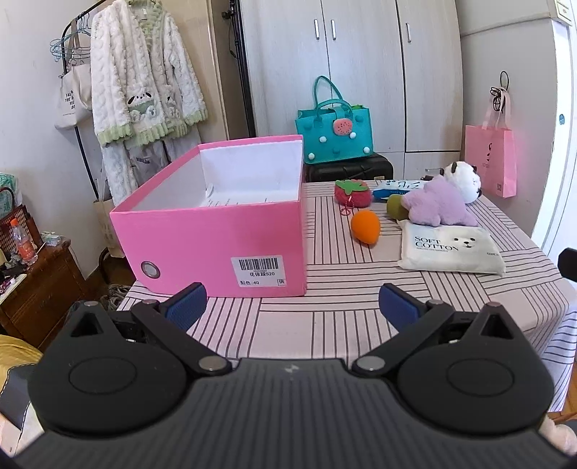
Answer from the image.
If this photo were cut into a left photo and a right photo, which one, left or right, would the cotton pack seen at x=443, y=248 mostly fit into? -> Right.
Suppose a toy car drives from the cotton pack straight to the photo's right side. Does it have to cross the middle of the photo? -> No.
